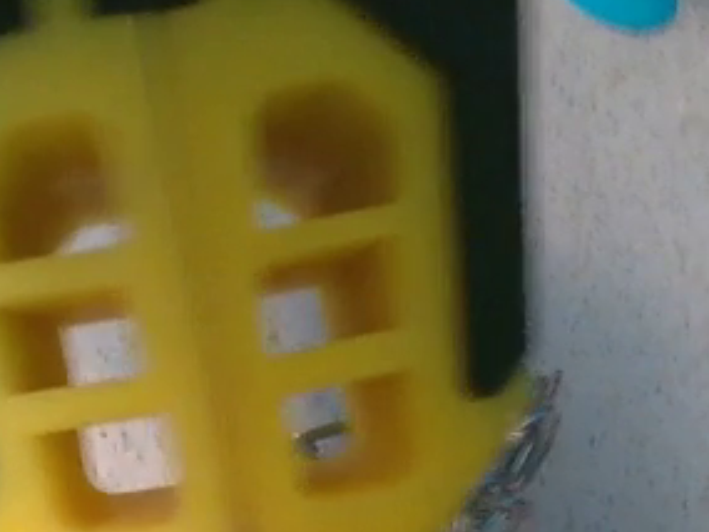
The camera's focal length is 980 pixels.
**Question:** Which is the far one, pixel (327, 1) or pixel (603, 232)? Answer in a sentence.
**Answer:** Comparing how far pixel (327, 1) and pixel (603, 232) are from the camera, the farther is pixel (603, 232).

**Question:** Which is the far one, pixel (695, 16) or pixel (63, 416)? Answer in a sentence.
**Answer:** Comparing how far pixel (695, 16) and pixel (63, 416) are from the camera, the farther is pixel (695, 16).

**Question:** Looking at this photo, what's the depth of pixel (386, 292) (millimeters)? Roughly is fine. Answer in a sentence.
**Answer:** The camera sees pixel (386, 292) at a depth of 78 mm.

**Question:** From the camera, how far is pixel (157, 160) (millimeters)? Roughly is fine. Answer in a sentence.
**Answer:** The range from the camera to pixel (157, 160) is 69 mm.

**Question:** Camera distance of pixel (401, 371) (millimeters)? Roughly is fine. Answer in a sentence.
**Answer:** The camera sees pixel (401, 371) at a depth of 79 mm.

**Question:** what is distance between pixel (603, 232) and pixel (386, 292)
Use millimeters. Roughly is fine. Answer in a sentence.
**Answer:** Measured point to point, pixel (603, 232) and pixel (386, 292) are 381 mm apart.

